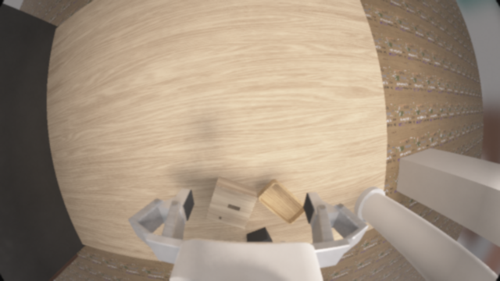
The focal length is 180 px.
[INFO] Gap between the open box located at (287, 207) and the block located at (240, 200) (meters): 0.009
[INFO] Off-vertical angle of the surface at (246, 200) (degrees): 90
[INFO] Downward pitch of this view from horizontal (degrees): 83
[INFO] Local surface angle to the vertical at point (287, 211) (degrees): 90
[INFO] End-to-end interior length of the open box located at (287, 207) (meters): 0.088
